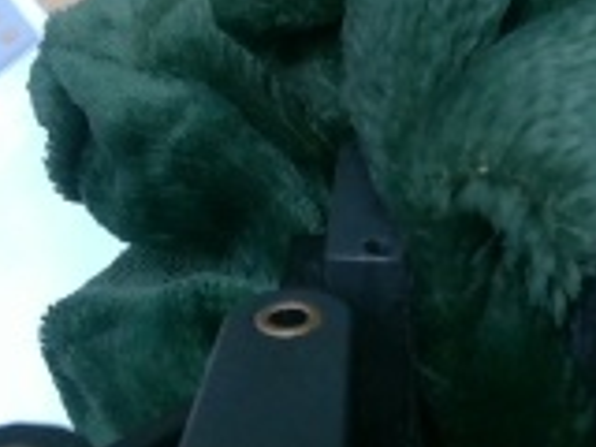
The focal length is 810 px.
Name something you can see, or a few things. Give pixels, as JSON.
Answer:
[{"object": "fluffy dark-green plush toy", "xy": [489, 50]}]

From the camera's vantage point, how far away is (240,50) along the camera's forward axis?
114 mm

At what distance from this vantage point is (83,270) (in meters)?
0.338

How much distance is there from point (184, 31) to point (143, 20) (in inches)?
0.73

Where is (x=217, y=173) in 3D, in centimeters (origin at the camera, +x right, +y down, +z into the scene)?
(-1.1, -0.7, 11.8)

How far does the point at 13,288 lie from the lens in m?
0.342

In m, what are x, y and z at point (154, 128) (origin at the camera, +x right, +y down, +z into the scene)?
(-0.021, -0.014, 0.121)

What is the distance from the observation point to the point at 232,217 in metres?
0.123

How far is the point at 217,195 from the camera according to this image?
0.398 feet

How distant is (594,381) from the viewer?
7.6cm

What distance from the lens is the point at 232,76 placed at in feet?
0.375

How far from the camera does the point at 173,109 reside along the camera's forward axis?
0.119m
